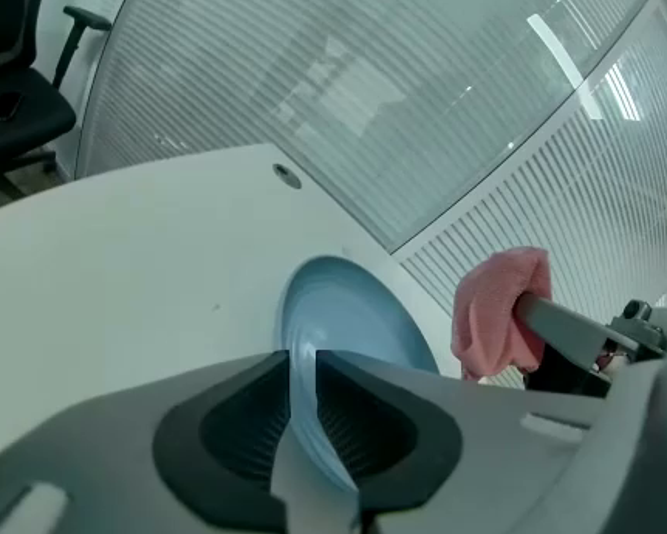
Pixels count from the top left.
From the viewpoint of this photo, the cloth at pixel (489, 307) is 17.7 cm away.
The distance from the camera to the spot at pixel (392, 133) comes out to 44.0 cm.
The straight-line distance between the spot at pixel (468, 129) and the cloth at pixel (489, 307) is 42.3 cm.
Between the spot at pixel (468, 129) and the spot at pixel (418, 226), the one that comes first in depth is the spot at pixel (468, 129).
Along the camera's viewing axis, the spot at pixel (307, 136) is 46.2 cm out.
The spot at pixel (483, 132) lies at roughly 40.8 cm from the camera.
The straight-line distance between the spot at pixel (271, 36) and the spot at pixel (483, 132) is 49.6 cm.
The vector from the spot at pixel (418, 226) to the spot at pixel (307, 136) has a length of 32.9 cm.
